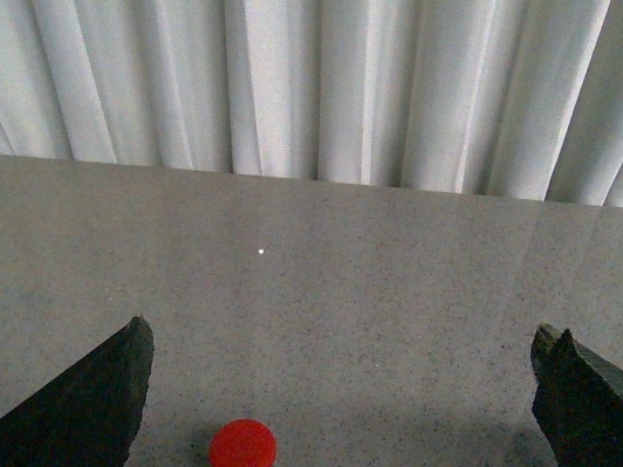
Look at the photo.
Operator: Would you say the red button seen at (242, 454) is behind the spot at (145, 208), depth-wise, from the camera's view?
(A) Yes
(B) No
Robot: B
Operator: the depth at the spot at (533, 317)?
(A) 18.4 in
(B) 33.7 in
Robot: A
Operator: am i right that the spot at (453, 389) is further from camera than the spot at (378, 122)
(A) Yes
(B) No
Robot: B
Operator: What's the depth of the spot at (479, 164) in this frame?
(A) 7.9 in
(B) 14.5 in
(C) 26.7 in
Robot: C
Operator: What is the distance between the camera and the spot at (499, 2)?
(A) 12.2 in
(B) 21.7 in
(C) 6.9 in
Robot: B
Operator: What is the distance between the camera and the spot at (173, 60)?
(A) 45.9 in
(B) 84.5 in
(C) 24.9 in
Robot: C
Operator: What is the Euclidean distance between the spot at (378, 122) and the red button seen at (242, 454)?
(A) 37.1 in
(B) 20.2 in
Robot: B
